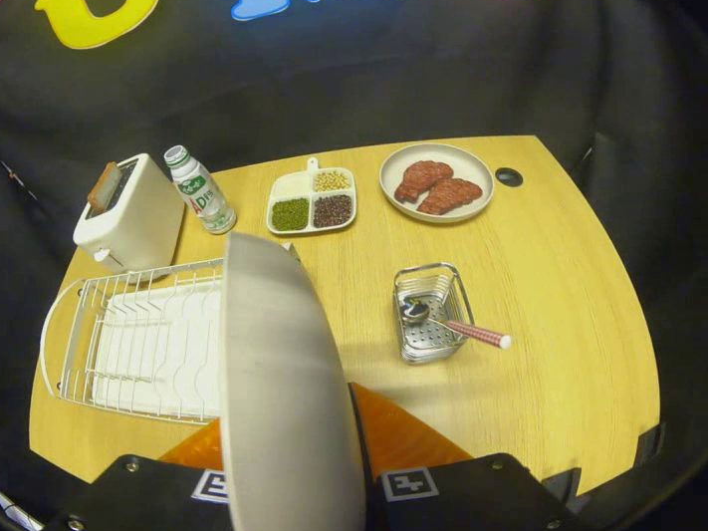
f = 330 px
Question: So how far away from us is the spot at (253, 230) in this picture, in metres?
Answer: 0.547 m

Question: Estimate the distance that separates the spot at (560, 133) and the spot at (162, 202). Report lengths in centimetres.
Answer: 97.0 cm

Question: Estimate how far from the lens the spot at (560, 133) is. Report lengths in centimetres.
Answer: 68.7 cm

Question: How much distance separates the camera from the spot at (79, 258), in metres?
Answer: 0.566 m

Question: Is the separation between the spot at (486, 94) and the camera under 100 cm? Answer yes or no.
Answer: yes

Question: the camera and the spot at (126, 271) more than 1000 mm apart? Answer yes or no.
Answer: no

